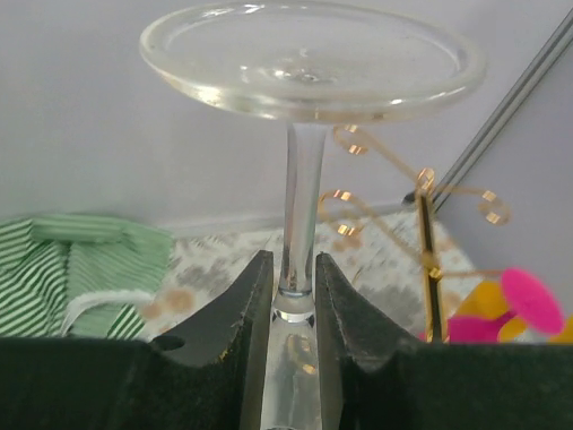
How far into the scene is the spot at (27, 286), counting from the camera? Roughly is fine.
541 mm.
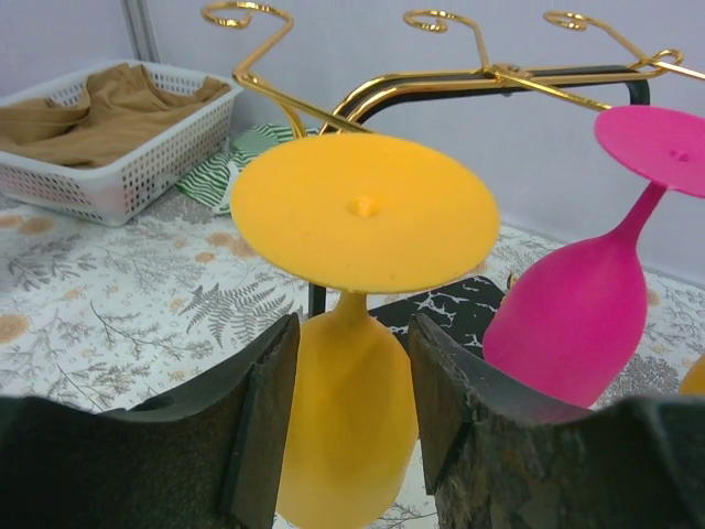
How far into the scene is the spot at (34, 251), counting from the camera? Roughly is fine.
517 mm.
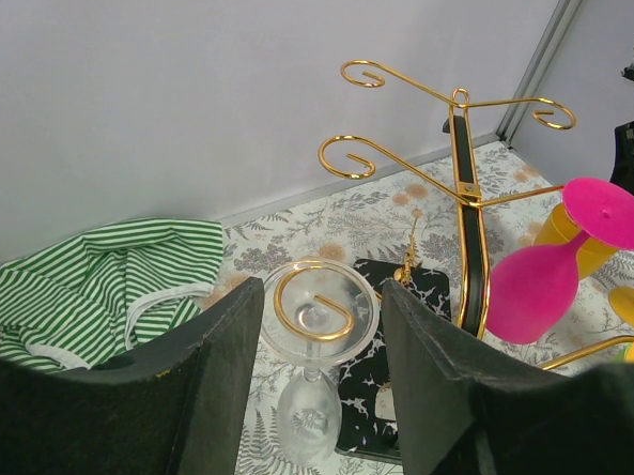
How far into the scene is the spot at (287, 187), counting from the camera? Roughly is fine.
708 mm.
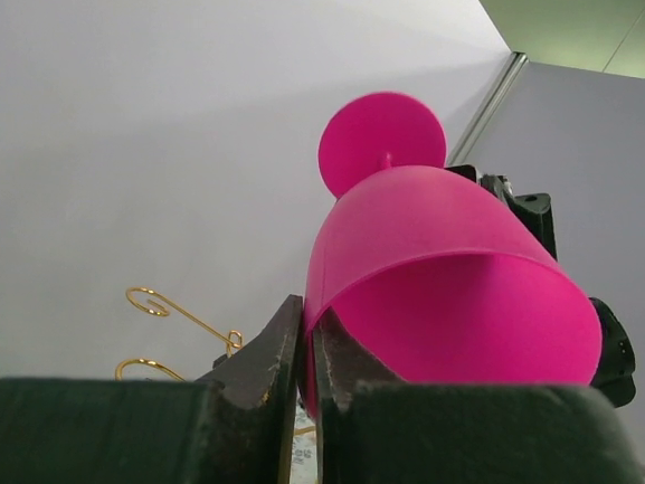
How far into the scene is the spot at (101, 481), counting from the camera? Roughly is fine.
29 mm.
